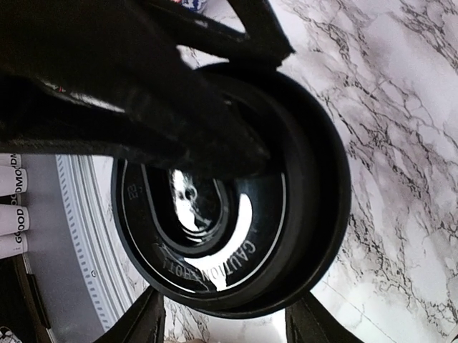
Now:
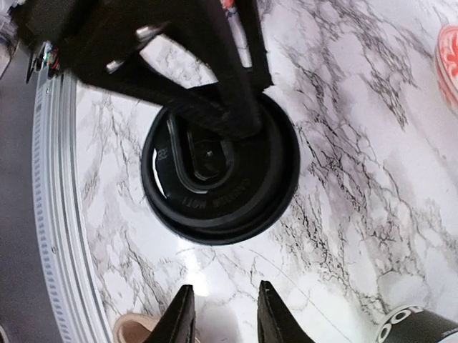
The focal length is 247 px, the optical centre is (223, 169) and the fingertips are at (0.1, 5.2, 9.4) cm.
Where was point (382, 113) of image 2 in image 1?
[429, 58]
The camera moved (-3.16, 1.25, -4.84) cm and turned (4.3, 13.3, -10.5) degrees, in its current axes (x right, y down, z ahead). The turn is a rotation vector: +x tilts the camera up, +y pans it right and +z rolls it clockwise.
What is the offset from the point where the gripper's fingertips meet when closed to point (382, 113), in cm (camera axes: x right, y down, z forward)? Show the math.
In image 1: (429, 58)
Lens distortion: too large to triangulate
Estimated depth ≈ 20.7 cm
Right of the camera ≈ 15.9 cm
Down from the camera ≈ -5.7 cm
Offset = (right, down, depth) - fingertips = (15.9, -5.7, 20.7) - (0.1, 5.2, 9.4) = (15.8, -10.9, 11.3) cm
Between the fingers? no
